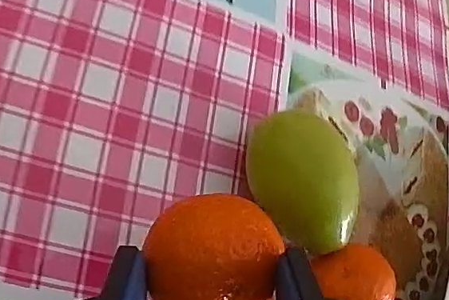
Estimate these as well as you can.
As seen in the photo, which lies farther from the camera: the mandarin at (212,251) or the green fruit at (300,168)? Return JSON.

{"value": "green fruit"}

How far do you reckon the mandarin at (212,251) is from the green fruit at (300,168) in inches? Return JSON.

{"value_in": 2}

